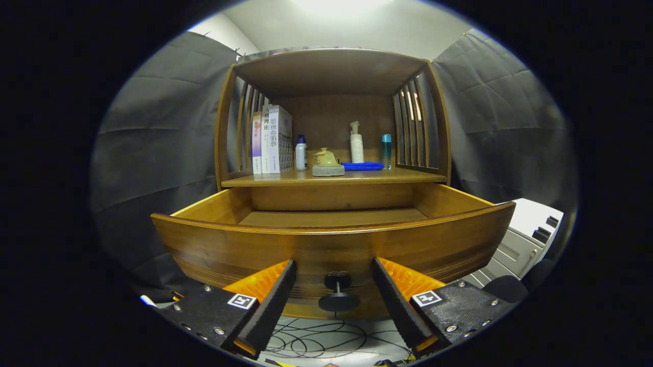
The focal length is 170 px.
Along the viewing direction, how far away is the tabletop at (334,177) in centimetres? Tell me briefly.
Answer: The depth is 36.4 cm.
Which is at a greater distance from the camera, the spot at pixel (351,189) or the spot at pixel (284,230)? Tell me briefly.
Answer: The spot at pixel (351,189) is more distant.
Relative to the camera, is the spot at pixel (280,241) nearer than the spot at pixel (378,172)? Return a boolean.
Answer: True
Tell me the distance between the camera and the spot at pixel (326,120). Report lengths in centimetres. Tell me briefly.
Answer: The spot at pixel (326,120) sits about 62.9 cm away.
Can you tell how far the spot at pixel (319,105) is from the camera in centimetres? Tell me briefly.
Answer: I'd estimate 61.4 cm.
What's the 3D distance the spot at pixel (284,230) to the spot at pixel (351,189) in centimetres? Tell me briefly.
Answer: Best guess: 33.8 cm.
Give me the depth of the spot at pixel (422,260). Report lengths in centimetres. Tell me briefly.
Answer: I'd estimate 14.8 cm.
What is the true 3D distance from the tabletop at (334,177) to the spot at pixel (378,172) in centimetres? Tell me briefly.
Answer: That's roughly 15.5 cm.
